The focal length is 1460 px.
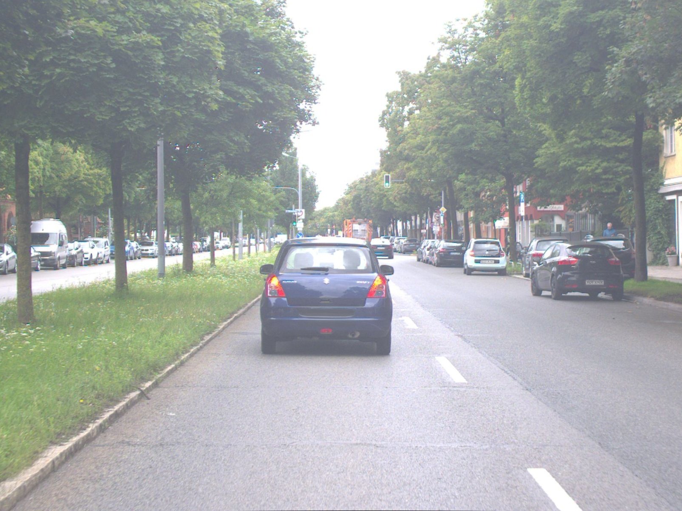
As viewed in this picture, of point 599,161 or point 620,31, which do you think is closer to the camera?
point 620,31

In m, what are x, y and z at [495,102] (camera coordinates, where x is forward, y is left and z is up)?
(66.85, -7.11, 6.97)

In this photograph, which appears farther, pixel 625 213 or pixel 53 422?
pixel 625 213

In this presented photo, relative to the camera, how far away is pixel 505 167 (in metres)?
67.2

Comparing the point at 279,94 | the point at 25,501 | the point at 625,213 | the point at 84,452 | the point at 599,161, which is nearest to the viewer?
the point at 25,501

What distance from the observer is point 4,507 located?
7541mm

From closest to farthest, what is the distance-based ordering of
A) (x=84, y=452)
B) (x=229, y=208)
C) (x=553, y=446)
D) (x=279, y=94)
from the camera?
(x=84, y=452) → (x=553, y=446) → (x=279, y=94) → (x=229, y=208)

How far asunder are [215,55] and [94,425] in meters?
9.90

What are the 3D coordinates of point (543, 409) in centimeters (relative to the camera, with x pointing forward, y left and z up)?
(1281, -178, -134)

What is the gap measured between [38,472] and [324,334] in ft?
29.7

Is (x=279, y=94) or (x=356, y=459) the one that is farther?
(x=279, y=94)

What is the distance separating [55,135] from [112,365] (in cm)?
590

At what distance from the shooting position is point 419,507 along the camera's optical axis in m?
8.19

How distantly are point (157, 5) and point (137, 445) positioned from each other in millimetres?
10008

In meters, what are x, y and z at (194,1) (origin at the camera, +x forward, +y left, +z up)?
(20.72, 2.08, 3.58)

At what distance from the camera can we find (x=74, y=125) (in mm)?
18890

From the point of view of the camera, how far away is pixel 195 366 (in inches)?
652

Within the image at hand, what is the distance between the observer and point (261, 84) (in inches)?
1078

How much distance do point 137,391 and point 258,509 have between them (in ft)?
15.1

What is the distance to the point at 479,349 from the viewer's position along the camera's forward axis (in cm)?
1929

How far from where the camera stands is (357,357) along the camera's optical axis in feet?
58.8

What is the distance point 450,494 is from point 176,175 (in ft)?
119

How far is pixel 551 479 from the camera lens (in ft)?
29.9
